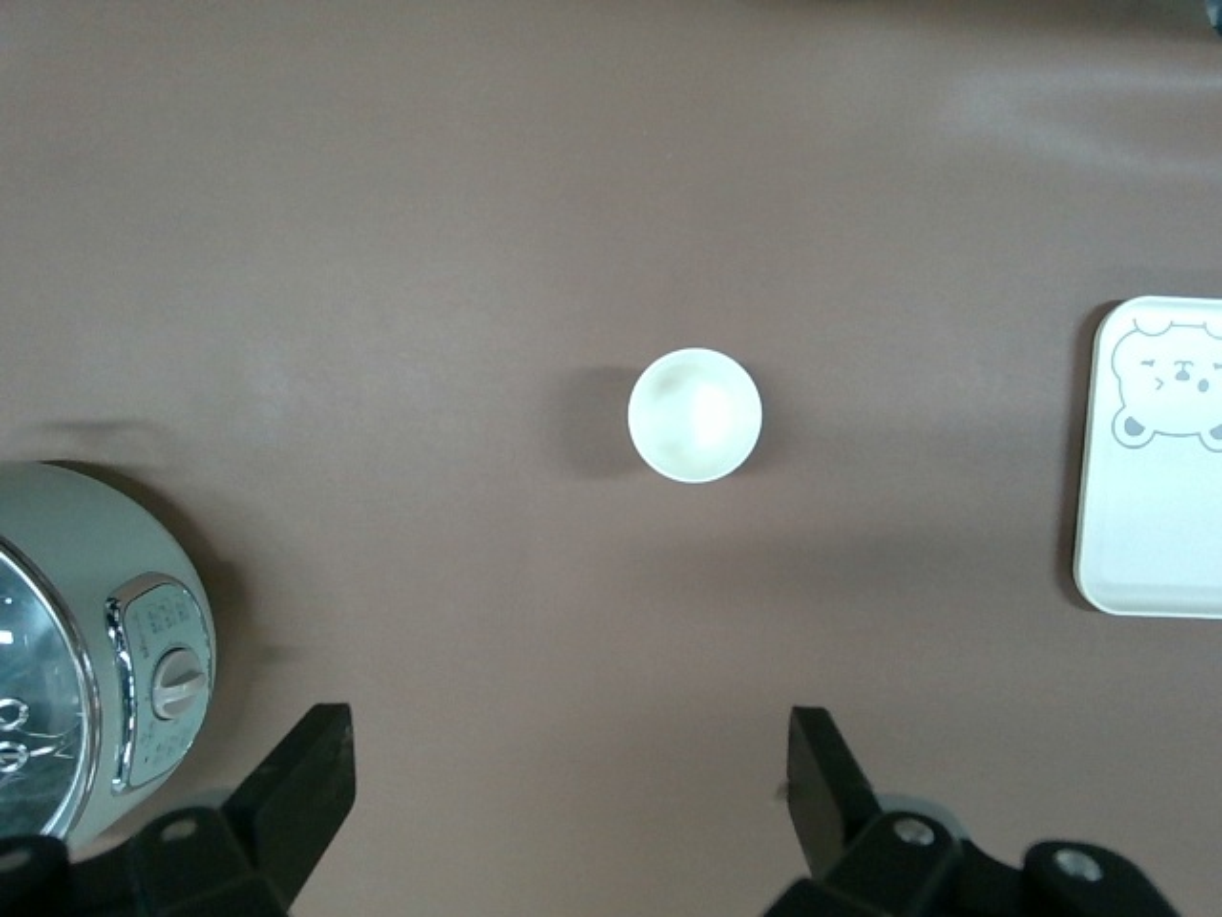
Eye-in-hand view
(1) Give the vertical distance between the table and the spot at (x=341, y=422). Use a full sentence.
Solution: Measured up from the table, the spot at (x=341, y=422) is at 0.0 centimetres.
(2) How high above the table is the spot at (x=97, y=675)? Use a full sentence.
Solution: Relative to the table, the height of the spot at (x=97, y=675) is 12.9 centimetres.
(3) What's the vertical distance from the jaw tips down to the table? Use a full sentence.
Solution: The tool tip's height over the table is 35.0 centimetres.
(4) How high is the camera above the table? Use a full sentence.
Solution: The lens's height over the table is 50.9 centimetres.
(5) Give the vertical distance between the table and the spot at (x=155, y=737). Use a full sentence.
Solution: Measured up from the table, the spot at (x=155, y=737) is at 9.6 centimetres.
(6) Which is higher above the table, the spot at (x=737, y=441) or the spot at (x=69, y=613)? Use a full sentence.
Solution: Of the spot at (x=737, y=441) and the spot at (x=69, y=613), the spot at (x=69, y=613) is higher.
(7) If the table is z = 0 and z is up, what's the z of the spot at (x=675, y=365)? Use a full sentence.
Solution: Measured up from the table, the spot at (x=675, y=365) is at 3.1 centimetres.
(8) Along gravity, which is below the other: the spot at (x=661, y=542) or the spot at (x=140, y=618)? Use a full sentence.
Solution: Of the spot at (x=661, y=542) and the spot at (x=140, y=618), the spot at (x=661, y=542) is lower.
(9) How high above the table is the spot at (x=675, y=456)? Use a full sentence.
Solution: Measured up from the table, the spot at (x=675, y=456) is at 3.4 centimetres.
